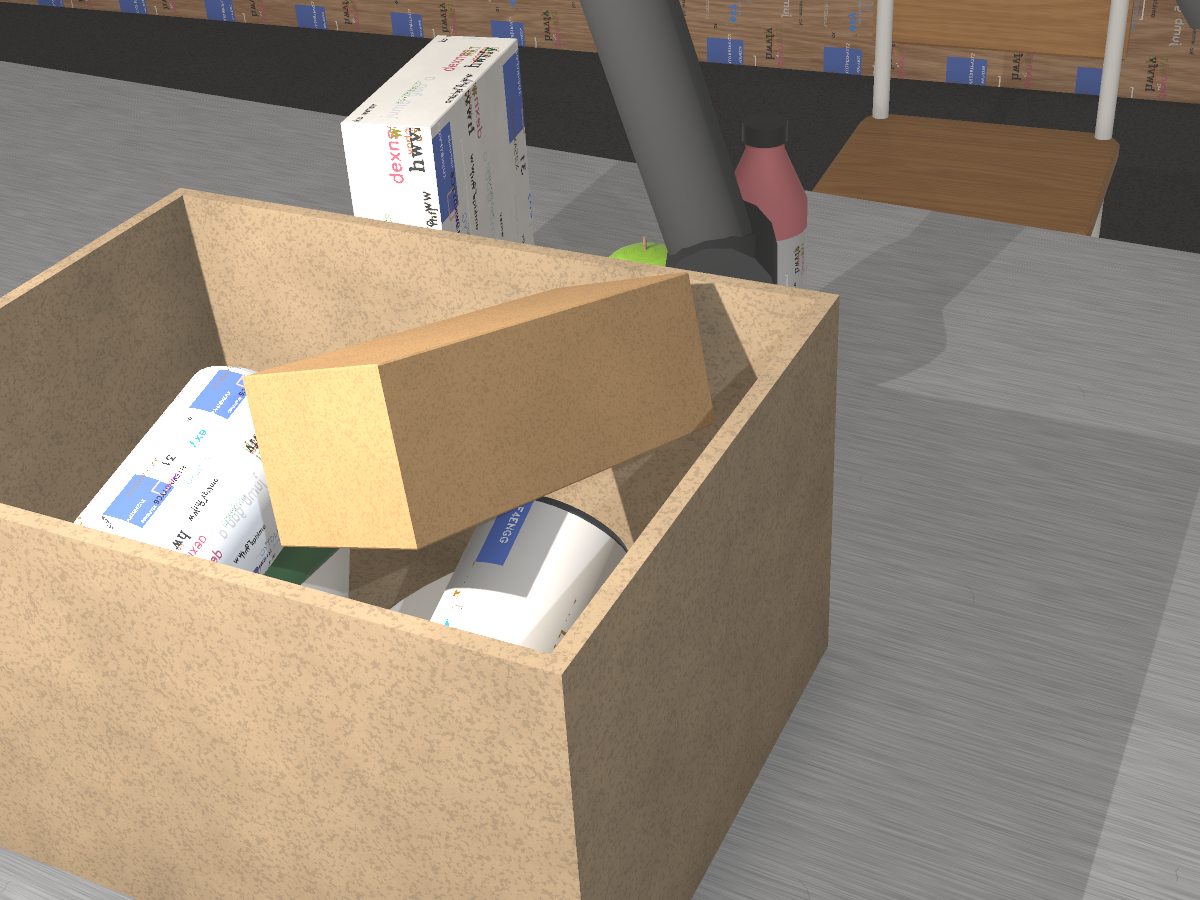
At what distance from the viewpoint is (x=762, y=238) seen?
1007 mm

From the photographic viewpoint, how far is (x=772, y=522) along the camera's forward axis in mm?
741

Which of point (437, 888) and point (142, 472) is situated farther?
point (142, 472)

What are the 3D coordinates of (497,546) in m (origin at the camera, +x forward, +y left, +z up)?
(0.693, 0.045, -0.042)

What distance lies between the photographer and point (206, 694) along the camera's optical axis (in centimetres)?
64.5

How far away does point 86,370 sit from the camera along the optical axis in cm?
87.1

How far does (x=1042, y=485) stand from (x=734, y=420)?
0.40 metres

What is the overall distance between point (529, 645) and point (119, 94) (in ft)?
4.09

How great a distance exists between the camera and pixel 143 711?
67.2cm

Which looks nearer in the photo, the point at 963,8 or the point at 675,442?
the point at 675,442

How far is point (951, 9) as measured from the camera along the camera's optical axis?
8.706 ft

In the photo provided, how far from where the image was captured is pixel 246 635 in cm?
61.3

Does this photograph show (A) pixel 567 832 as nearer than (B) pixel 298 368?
Yes

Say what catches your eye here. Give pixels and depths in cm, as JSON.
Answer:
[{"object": "box", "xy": [477, 412], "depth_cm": 66.2}]

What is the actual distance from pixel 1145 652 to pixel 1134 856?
153 mm

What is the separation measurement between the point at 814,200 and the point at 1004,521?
1.619 feet

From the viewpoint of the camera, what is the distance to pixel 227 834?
693 millimetres

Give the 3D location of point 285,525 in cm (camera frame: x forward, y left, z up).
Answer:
(68.7, 13.6, -3.3)
